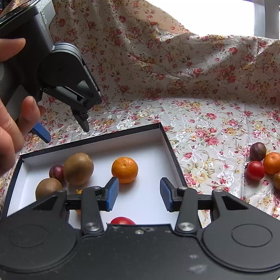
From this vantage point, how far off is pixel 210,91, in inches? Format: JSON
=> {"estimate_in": 16.2}
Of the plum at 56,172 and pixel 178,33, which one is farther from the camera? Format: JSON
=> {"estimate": "pixel 178,33"}
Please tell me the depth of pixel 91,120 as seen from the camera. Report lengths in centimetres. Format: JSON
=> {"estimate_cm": 42.6}
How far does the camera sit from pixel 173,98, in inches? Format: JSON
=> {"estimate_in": 17.0}
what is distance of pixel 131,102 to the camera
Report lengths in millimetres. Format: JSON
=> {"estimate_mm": 451}
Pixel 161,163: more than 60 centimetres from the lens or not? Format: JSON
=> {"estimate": false}
